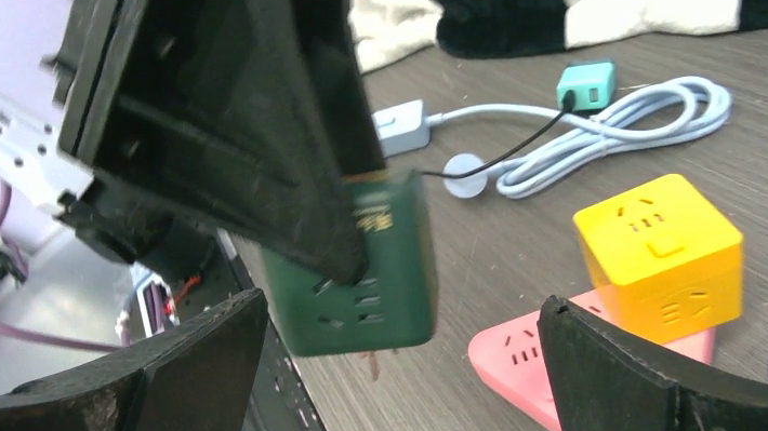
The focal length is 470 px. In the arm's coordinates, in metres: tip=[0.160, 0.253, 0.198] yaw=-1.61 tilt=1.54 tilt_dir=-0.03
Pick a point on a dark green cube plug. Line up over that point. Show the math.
Dark green cube plug: at (375, 315)
Spot straight below the gripper: (402, 307)
Gap right in the picture ≈ -0.010 m
Gap up in the picture ≈ 0.000 m
Picture right, in the arm's axes = (cos(yaw), sin(yaw)) = (cos(-1.61), sin(-1.61)) = (-0.039, -0.999)
Picture up, in the arm's axes = (-sin(yaw), cos(yaw)) = (0.999, -0.039)
Move = gap right · picture right + gap up · picture up = -0.010 · (-0.039, -0.999) + 0.000 · (0.999, -0.039) = (0.000, 0.010) m
Goal = tip + move = (0.160, 0.253) + (0.000, 0.010) = (0.160, 0.263) m
Distance to move = √(0.000² + 0.010²) = 0.010 m
Lined up before the move (within 0.02 m)? 0.010 < 0.02, so yes
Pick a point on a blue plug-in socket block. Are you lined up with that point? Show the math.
Blue plug-in socket block: at (588, 78)
Spot straight below the gripper: (402, 307)
Gap right in the picture ≈ 0.107 m
Gap up in the picture ≈ 0.262 m
Picture right, in the arm's axes = (cos(yaw), sin(yaw)) = (cos(-1.61), sin(-1.61)) = (-0.039, -0.999)
Picture up, in the arm's axes = (-sin(yaw), cos(yaw)) = (0.999, -0.039)
Move = gap right · picture right + gap up · picture up = 0.107 · (-0.039, -0.999) + 0.262 · (0.999, -0.039) = (0.258, -0.117) m
Goal = tip + move = (0.160, 0.253) + (0.258, -0.117) = (0.418, 0.136) m
Distance to move = √(0.258² + (-0.117)²) = 0.283 m
Lined up (within 0.02 m)? 0.283 ≥ 0.02, so no
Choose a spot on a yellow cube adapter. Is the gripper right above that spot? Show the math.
Yellow cube adapter: at (662, 245)
Spot straight below the gripper: (402, 307)
Gap right in the picture ≈ 0.096 m
Gap up in the picture ≈ 0.055 m
Picture right, in the arm's axes = (cos(yaw), sin(yaw)) = (cos(-1.61), sin(-1.61)) = (-0.039, -0.999)
Picture up, in the arm's axes = (-sin(yaw), cos(yaw)) = (0.999, -0.039)
Move = gap right · picture right + gap up · picture up = 0.096 · (-0.039, -0.999) + 0.055 · (0.999, -0.039) = (0.051, -0.098) m
Goal = tip + move = (0.160, 0.253) + (0.051, -0.098) = (0.211, 0.155) m
Distance to move = √(0.051² + (-0.098)²) = 0.110 m
Lined up (within 0.02 m)? 0.110 ≥ 0.02, so no
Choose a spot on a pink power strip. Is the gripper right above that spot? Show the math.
Pink power strip: at (505, 353)
Spot straight below the gripper: (402, 307)
Gap right in the picture ≈ 0.005 m
Gap up in the picture ≈ 0.046 m, after correcting for the viewing angle (in raw pixels, the point is below the landing spot)
Picture right, in the arm's axes = (cos(yaw), sin(yaw)) = (cos(-1.61), sin(-1.61)) = (-0.039, -0.999)
Picture up, in the arm's axes = (-sin(yaw), cos(yaw)) = (0.999, -0.039)
Move = gap right · picture right + gap up · picture up = 0.005 · (-0.039, -0.999) + 0.046 · (0.999, -0.039) = (0.046, -0.007) m
Goal = tip + move = (0.160, 0.253) + (0.046, -0.007) = (0.206, 0.246) m
Distance to move = √(0.046² + (-0.007)²) = 0.047 m
Lined up (within 0.02 m)? 0.047 ≥ 0.02, so no
